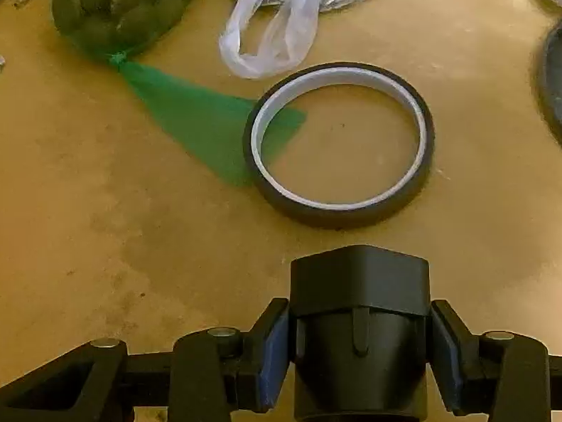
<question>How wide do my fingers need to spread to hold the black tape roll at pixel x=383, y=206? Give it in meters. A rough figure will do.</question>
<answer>0.09 meters</answer>
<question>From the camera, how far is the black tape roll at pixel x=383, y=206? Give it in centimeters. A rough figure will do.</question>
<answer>22 centimeters</answer>
